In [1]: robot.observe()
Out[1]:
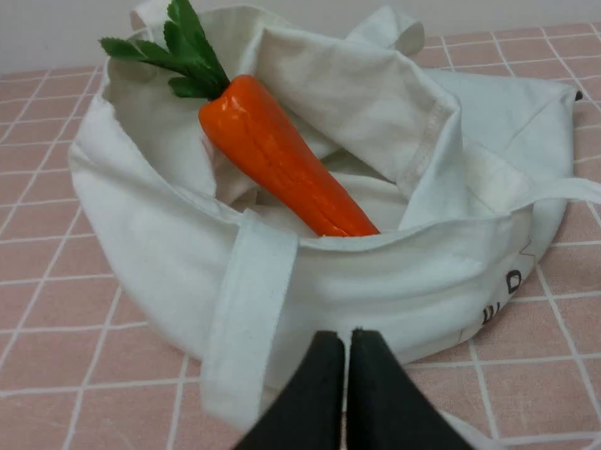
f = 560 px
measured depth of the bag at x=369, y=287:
24.6 centimetres
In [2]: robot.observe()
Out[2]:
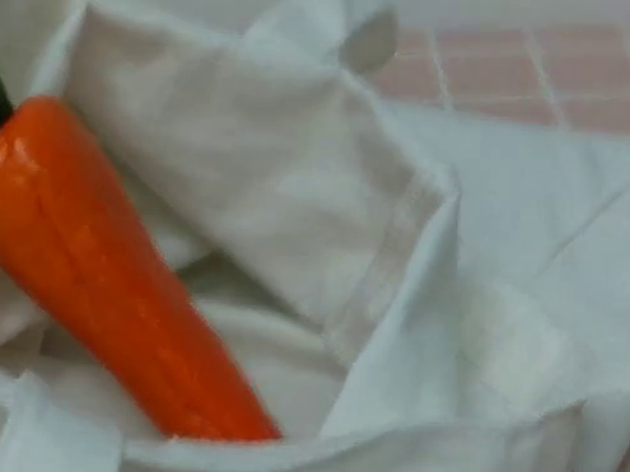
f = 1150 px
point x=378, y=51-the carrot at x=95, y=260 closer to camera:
the carrot at x=95, y=260
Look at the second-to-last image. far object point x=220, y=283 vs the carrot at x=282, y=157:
the carrot at x=282, y=157
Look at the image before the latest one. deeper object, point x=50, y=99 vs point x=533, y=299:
point x=50, y=99
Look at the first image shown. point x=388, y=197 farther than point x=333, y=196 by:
5.6 centimetres
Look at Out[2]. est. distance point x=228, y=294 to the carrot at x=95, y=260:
9.6 centimetres
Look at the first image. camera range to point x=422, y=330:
25.5 centimetres
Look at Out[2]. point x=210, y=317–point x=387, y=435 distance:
12.1 centimetres
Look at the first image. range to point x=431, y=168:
27.0 centimetres
